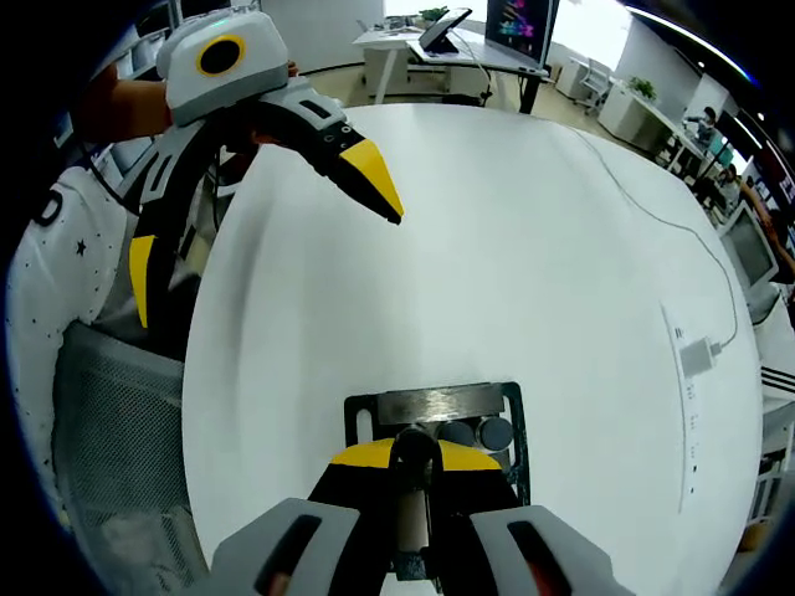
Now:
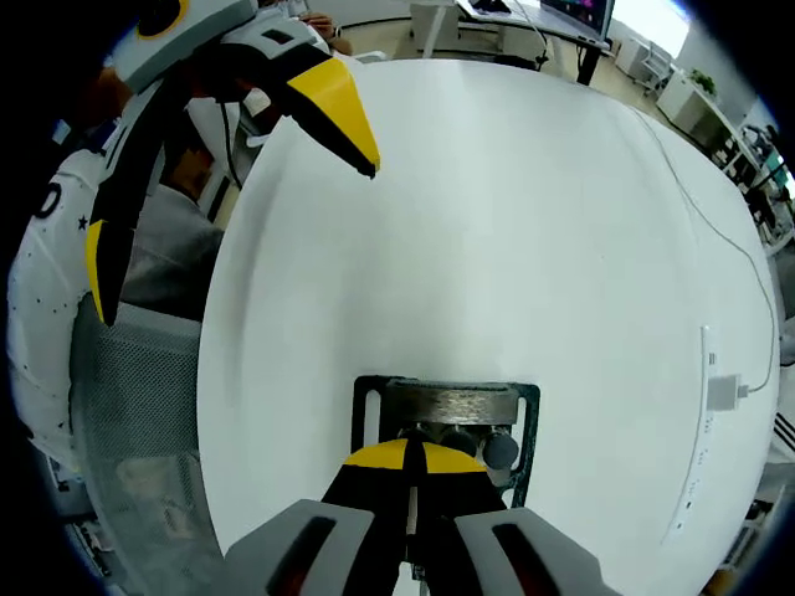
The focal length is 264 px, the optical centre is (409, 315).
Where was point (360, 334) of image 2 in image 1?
[345, 356]
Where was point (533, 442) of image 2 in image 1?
[524, 435]
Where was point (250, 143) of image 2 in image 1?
[219, 192]
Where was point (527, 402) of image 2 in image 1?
[510, 399]
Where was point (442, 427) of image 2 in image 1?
[437, 424]
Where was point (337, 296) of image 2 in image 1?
[319, 323]
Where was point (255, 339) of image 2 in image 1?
[241, 371]
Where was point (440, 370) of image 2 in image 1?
[424, 380]
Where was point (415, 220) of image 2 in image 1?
[385, 250]
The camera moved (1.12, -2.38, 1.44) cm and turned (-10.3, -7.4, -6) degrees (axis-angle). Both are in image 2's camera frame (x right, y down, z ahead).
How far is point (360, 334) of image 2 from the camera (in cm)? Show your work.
In image 1: (345, 356)
Lens distortion: small
With the camera's turn undone = (345, 356) rotated by (10.3, 7.4, 6) degrees = (379, 303)
Shift in y = 303 - 334 = -31 px
Pixels from centre = 303 - 315 = -12 px
Depth = (focal length * move down - pixels from centre * move ahead) / shift = (264 * (-2.38) - (-12) * 1.44) / (-31) = (-628.32 - (-17.28)) / (-31) = -611.04 / (-31) = 19.7 cm
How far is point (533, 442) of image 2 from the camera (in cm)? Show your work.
In image 1: (524, 435)
Lens distortion: too large to triangulate
Depth: about 16.5 cm
